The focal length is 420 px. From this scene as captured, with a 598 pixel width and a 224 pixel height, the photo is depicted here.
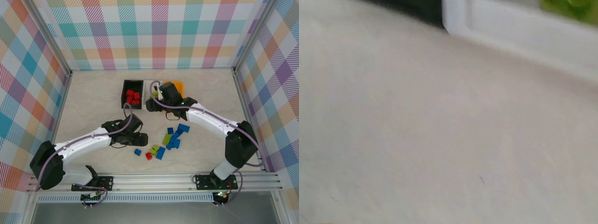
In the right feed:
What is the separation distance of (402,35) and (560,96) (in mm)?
118

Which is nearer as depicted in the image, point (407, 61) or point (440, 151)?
point (440, 151)

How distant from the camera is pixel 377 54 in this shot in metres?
0.294

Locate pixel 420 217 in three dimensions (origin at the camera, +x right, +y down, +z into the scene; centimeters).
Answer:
(-1.7, 6.4, 25.9)

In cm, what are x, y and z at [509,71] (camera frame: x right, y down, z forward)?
(3.8, -2.5, 25.4)

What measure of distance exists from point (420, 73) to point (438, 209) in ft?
0.289

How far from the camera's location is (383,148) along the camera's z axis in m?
0.278

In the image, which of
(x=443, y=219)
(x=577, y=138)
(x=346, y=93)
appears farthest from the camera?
(x=346, y=93)

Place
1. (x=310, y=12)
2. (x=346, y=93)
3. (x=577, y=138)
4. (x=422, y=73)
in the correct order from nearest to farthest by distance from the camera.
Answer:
(x=577, y=138) < (x=422, y=73) < (x=346, y=93) < (x=310, y=12)

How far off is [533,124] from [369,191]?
11.4 centimetres

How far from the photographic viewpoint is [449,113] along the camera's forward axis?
265 millimetres

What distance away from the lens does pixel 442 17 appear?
0.782 ft

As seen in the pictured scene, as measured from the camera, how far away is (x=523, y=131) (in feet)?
0.801

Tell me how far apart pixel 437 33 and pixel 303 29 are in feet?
0.373

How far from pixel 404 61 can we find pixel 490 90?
6.6cm

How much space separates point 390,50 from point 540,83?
0.108 meters

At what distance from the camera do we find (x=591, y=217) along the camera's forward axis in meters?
0.222

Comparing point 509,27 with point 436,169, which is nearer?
point 509,27

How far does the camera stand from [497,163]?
24.7 centimetres

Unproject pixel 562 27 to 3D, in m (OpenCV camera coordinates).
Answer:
(0.056, -0.042, 0.201)

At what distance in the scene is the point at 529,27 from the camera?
211 millimetres

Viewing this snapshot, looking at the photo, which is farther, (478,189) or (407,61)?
(407,61)

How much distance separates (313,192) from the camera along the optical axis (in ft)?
0.957
